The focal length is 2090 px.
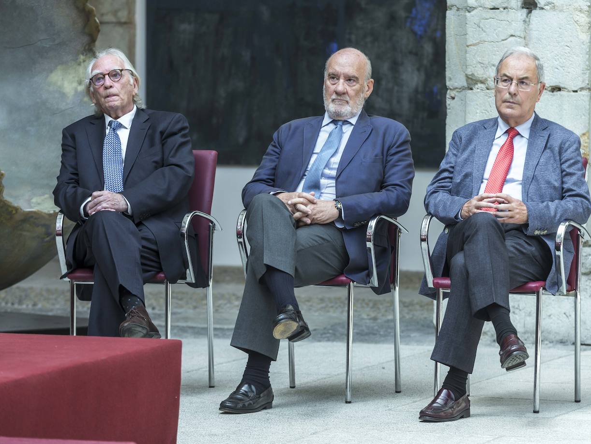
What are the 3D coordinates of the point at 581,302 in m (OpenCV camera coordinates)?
(1.35, 0.38, 9.87)

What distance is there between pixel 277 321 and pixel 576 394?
121cm

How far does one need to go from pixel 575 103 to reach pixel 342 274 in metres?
2.39

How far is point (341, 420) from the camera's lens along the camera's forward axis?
23.5 ft

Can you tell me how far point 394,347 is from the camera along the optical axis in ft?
26.4

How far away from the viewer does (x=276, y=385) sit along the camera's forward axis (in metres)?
8.42

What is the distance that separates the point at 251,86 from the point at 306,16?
31.7 inches

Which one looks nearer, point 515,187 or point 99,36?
point 515,187

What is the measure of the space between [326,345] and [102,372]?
4.95 meters

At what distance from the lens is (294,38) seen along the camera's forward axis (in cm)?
1571

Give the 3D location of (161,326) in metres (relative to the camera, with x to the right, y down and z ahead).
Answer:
(-0.71, 0.56, 11.10)

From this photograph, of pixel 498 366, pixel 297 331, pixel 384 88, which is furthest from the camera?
pixel 384 88

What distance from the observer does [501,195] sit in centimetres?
745

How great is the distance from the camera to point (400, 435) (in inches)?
262

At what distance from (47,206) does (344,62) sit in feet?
6.55

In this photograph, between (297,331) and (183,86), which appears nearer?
(297,331)

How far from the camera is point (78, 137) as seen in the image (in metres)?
8.60

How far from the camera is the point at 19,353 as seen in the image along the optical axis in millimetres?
5546

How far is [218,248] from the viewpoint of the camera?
16.4m

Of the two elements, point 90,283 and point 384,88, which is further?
point 384,88

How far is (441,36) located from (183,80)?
235cm

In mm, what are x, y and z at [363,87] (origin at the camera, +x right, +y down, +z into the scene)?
(274, -542, 8382)

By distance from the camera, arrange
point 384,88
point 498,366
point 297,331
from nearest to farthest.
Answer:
point 297,331
point 498,366
point 384,88
